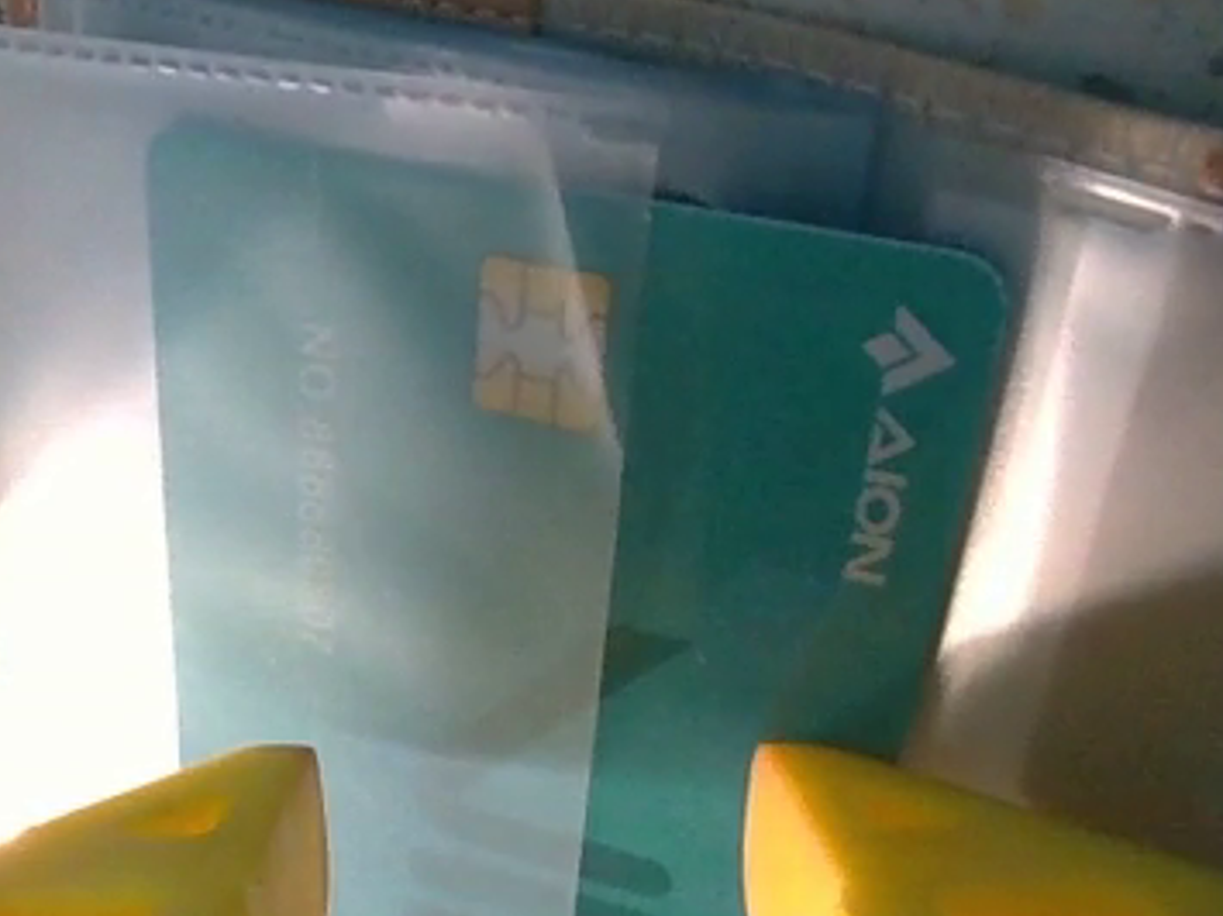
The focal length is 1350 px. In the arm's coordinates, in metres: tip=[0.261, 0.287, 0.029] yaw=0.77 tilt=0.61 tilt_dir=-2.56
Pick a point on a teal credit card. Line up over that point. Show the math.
Teal credit card: at (552, 487)
Going straight down, the gripper lands at: (615, 732)
Offset right in the picture ~ -0.005 m
Offset up in the picture ~ 0.019 m
Picture right, in the arm's axes = (cos(yaw), sin(yaw)) = (cos(0.77), sin(0.77)) = (0.718, 0.696)
Picture up, in the arm's axes = (-sin(yaw), cos(yaw)) = (-0.696, 0.718)
Move = offset right * picture right + offset up * picture up = -0.005 * (0.718, 0.696) + 0.019 * (-0.696, 0.718) = (-0.017, 0.010) m
Goal = tip + move = (0.261, 0.287) + (-0.017, 0.010) = (0.244, 0.297) m
Length of the move = sqrt((-0.017)**2 + 0.010**2) = 0.01972 m
Lined up to begin with (within 0.02 m)? 0.01972 < 0.02, so yes
